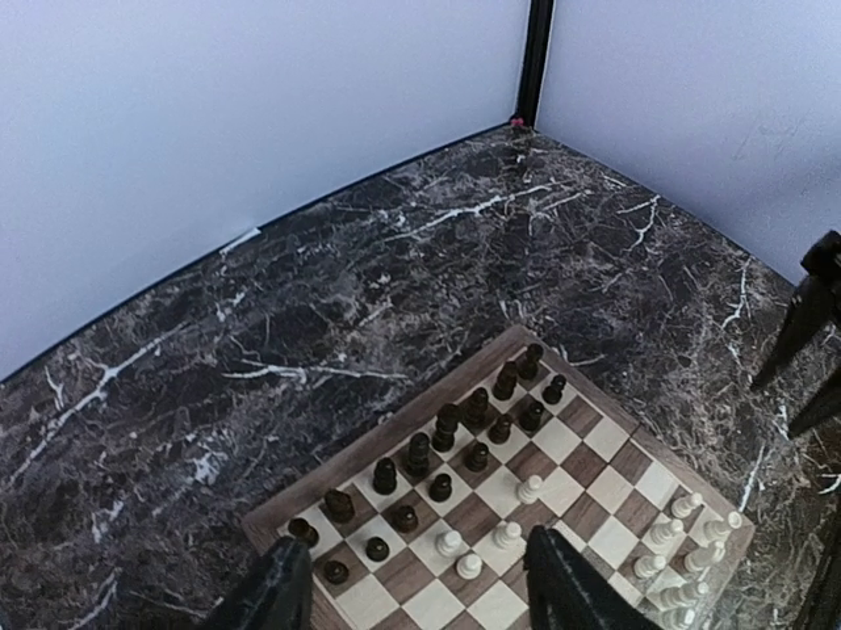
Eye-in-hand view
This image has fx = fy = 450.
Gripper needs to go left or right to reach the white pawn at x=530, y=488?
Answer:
Right.
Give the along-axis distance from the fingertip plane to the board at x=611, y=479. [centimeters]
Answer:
About 16.6 centimeters.
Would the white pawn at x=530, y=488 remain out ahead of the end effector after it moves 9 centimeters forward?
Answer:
Yep.
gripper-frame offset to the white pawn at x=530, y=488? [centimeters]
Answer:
Right: 7.7 centimeters, down: 13.2 centimeters and forward: 14.8 centimeters.
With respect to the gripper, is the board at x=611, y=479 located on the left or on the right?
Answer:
Right.
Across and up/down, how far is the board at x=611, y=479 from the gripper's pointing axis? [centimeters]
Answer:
Right: 14.9 centimeters and down: 14.9 centimeters.
